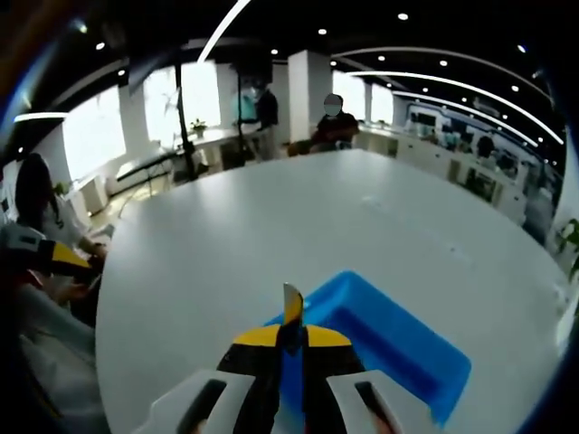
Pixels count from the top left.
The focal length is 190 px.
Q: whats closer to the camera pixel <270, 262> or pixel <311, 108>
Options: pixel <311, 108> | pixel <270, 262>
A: pixel <270, 262>
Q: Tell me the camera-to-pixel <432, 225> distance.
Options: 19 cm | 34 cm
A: 34 cm
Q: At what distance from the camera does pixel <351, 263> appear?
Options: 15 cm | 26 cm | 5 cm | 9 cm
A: 26 cm
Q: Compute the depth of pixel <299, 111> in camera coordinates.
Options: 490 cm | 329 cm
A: 329 cm
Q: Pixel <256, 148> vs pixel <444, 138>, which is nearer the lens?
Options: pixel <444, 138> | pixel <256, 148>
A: pixel <256, 148>
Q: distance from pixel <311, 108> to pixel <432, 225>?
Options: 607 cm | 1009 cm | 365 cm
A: 365 cm
